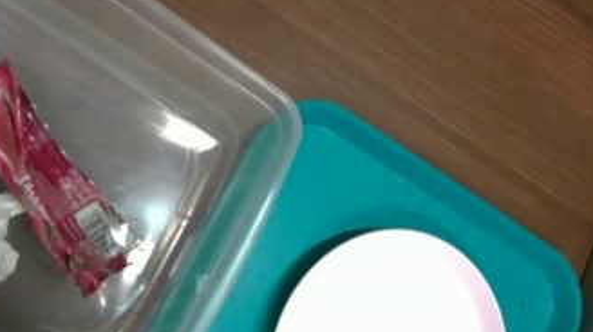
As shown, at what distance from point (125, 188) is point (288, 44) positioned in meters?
0.151

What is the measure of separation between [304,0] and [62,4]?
16.5 centimetres

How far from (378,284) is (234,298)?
10.5cm

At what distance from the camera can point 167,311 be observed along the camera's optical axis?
350 millimetres

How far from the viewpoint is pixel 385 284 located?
0.417 m

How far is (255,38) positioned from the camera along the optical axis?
40.6 cm

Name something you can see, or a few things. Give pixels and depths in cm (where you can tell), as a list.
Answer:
- clear tub (230, 208)
- red wrapper (42, 181): 31.4 cm

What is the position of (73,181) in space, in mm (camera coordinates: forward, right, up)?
(324, -125, -9)

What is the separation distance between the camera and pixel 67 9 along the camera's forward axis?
0.347 metres

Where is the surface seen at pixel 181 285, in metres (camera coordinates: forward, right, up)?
(0.356, -0.071, -0.074)

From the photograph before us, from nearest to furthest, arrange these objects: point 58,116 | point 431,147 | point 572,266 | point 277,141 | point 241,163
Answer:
point 277,141 < point 58,116 < point 241,163 < point 431,147 < point 572,266

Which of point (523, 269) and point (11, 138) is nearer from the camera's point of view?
point (11, 138)

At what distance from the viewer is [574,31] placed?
1.703 feet

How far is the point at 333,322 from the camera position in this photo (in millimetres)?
399

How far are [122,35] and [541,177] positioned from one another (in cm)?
34.7

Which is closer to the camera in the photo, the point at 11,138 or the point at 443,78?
the point at 11,138

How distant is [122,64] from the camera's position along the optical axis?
362mm

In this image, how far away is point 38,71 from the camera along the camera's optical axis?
0.346 m
